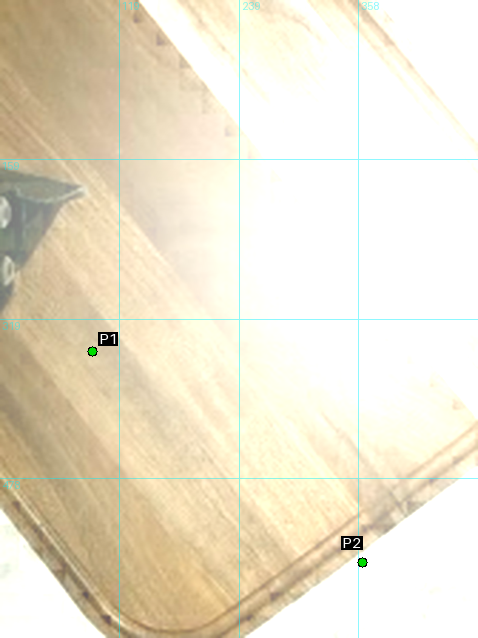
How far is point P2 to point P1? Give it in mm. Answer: 174 millimetres
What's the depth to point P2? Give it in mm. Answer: 462 millimetres
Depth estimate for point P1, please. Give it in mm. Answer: 454 millimetres
